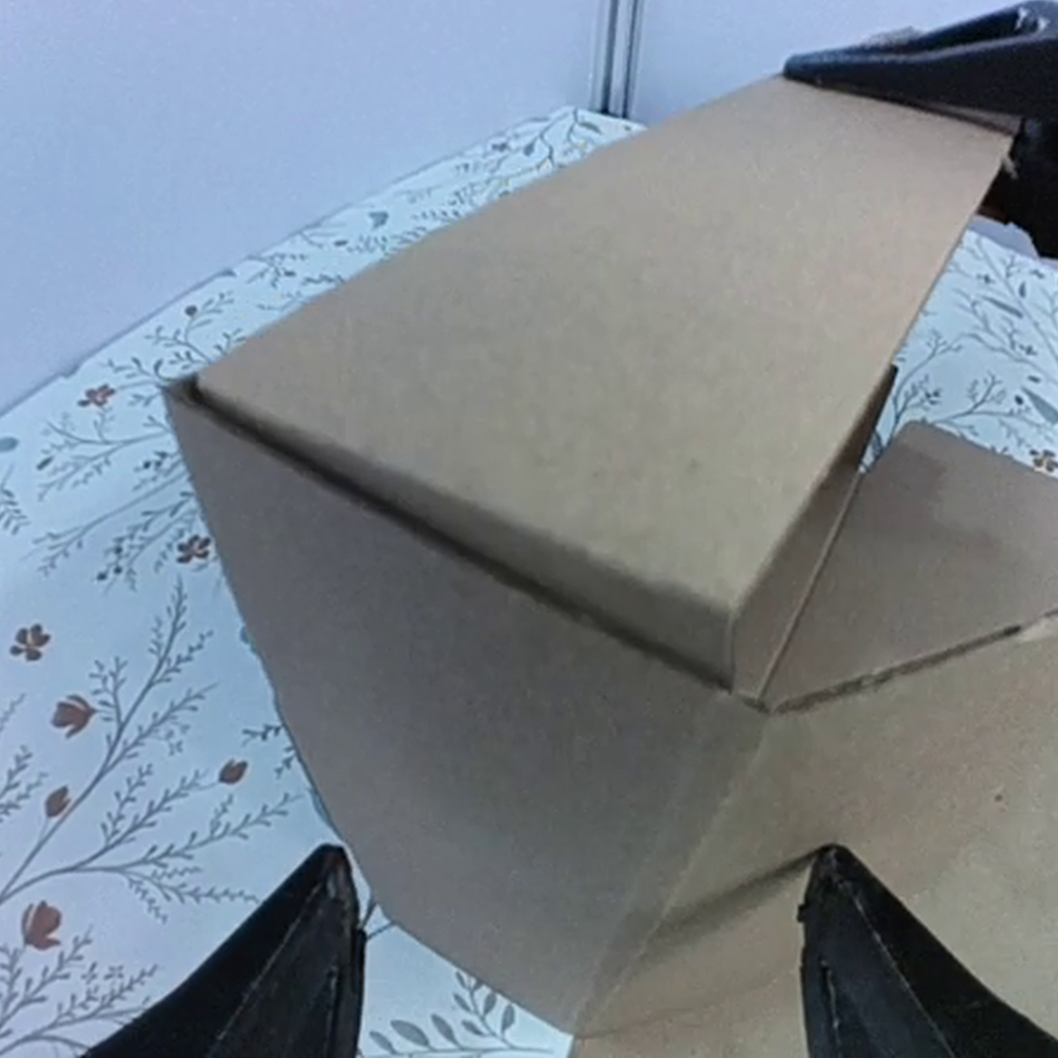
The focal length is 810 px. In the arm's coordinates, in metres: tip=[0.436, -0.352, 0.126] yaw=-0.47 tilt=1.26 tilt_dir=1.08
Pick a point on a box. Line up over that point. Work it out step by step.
Box: pixel (604, 637)
Going straight down, the gripper lands at: (582, 894)
Error right in the image ≈ -0.002 m
Error up in the image ≈ 0.004 m
Image right, in the arm's axes = (cos(yaw), sin(yaw)) = (cos(-0.47), sin(-0.47)) = (0.892, -0.453)
Image up, in the arm's axes = (-sin(yaw), cos(yaw)) = (0.453, 0.892)
Move = error right × image right + error up × image up = -0.002 × (0.892, -0.453) + 0.004 × (0.453, 0.892) = (0.000, 0.004) m
Goal = tip + move = (0.436, -0.352) + (0.000, 0.004) = (0.436, -0.348) m
Distance to move = √(0.000² + 0.004²) = 0.004 m
Lined up already (within 0.02 m)? 0.004 < 0.02, so yes
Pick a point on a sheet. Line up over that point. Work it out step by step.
Sheet: pixel (69, 786)
Going straight down, the gripper lands at: (582, 894)
Error right in the image ≈ -0.156 m
Error up in the image ≈ 0.054 m
Image right, in the arm's axes = (cos(yaw), sin(yaw)) = (cos(-0.47), sin(-0.47)) = (0.892, -0.453)
Image up, in the arm's axes = (-sin(yaw), cos(yaw)) = (0.453, 0.892)
Move = error right × image right + error up × image up = -0.156 × (0.892, -0.453) + 0.054 × (0.453, 0.892) = (-0.115, 0.119) m
Goal = tip + move = (0.436, -0.352) + (-0.115, 0.119) = (0.321, -0.233) m
Distance to move = √((-0.115)² + 0.119²) = 0.165 m
Lined up already (within 0.02 m)? 0.165 ≥ 0.02, so no
